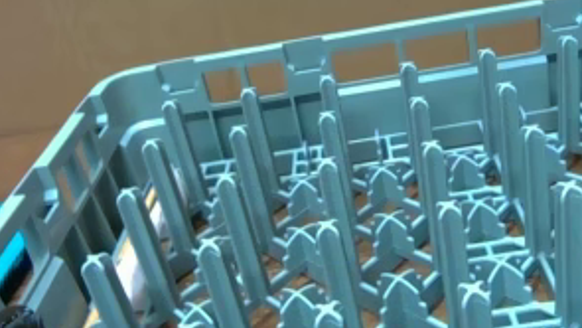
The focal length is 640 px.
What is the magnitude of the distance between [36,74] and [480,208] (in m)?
0.469

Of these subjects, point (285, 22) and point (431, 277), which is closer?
point (431, 277)

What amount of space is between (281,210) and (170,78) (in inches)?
4.90

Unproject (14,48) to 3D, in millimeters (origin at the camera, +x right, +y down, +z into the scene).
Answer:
(-268, -114, 640)

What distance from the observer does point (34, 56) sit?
2.110 feet

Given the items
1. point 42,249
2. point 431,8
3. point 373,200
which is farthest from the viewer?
point 431,8

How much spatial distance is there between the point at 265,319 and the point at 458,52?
343 mm

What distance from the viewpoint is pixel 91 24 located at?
24.44 inches

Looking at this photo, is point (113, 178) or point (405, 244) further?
point (113, 178)

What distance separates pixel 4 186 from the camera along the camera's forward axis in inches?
23.45

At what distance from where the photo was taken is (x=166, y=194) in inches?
16.11

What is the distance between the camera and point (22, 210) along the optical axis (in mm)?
334

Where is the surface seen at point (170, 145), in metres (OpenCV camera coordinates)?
(-0.086, -0.015, 0.475)

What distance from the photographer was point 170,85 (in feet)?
1.543

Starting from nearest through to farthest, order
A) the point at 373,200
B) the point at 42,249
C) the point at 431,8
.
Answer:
the point at 42,249, the point at 373,200, the point at 431,8

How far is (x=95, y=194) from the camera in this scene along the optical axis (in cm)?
41.5

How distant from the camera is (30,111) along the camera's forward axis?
2.215ft

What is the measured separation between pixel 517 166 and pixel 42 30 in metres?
0.465

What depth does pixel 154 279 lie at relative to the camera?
0.372 metres

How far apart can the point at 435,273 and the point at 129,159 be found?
0.230m

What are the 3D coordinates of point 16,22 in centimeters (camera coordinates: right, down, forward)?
(-26.1, -13.6, 62.6)

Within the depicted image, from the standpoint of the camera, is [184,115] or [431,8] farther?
[431,8]

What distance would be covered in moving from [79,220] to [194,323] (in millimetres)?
92
